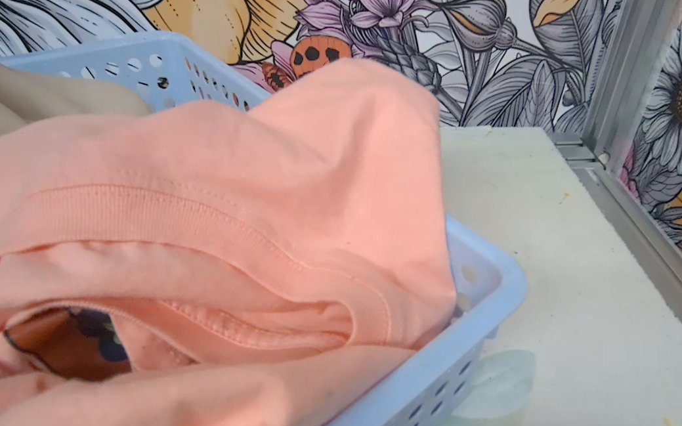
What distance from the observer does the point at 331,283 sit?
0.163 meters

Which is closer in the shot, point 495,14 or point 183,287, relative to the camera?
point 183,287

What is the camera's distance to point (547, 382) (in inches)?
8.35

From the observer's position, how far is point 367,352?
0.140m

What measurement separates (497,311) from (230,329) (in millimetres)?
95

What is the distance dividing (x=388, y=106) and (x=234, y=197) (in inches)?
2.87

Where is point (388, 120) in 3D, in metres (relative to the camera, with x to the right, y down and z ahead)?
(0.021, -0.035, 0.192)

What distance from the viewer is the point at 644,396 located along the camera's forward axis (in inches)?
7.90

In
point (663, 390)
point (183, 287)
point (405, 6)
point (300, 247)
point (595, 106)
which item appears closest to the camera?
point (183, 287)

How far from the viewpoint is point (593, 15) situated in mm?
404

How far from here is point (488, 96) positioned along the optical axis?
17.59 inches

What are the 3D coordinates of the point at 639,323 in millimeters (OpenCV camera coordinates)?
(181, 62, 235)

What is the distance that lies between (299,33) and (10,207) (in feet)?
0.977

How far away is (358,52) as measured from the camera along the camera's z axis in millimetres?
425

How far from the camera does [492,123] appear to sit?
461mm

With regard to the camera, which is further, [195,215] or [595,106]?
[595,106]

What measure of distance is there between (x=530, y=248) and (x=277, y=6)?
0.918ft

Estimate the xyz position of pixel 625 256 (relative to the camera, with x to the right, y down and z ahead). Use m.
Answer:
(0.200, 0.028, 0.280)

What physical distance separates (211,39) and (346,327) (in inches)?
13.18

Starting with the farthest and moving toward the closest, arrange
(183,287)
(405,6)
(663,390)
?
(405,6) → (663,390) → (183,287)

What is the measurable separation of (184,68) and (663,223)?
42.7 cm

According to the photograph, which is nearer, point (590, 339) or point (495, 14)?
point (590, 339)

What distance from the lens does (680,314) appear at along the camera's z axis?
23.7 centimetres
